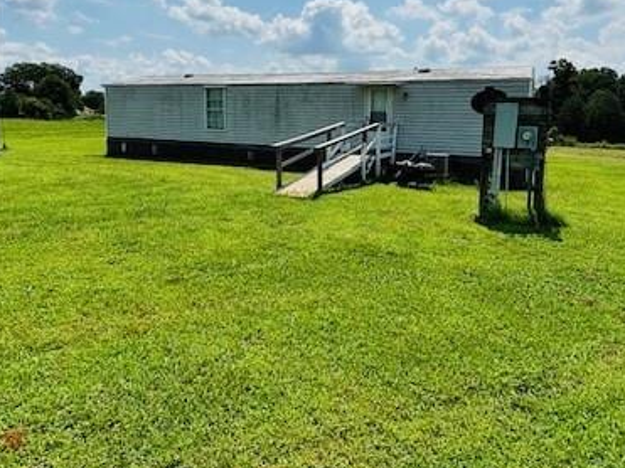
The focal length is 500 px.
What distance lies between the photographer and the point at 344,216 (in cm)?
804

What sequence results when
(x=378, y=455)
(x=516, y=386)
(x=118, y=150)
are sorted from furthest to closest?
(x=118, y=150) > (x=516, y=386) > (x=378, y=455)

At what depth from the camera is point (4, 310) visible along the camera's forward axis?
14.8 ft

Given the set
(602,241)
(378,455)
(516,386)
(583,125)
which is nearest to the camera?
(378,455)

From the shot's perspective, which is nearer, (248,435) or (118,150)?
(248,435)

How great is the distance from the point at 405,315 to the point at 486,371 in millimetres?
994

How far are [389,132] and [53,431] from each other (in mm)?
11408

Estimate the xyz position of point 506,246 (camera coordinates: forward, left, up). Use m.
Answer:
(6.49, -2.53, -0.14)

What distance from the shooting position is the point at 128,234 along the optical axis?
22.4 ft

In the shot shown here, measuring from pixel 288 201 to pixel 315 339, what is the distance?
5.31m

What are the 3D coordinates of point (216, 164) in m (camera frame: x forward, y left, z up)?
(15.90, 2.99, 2.27)

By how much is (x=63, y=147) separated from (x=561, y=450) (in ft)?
75.0

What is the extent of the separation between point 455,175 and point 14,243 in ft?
32.6

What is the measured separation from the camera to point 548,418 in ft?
9.90

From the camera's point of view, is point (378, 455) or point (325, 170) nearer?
point (378, 455)

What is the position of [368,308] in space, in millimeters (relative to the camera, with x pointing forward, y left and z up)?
(4541, -501, -635)

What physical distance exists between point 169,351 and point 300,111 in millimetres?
12063

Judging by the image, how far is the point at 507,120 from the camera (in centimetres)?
781

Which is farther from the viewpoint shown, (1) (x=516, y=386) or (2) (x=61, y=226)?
(2) (x=61, y=226)

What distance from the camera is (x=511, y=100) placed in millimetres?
7659

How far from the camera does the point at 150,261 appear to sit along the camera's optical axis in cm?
578

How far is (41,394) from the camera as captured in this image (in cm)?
331

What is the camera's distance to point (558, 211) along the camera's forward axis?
8.65 metres
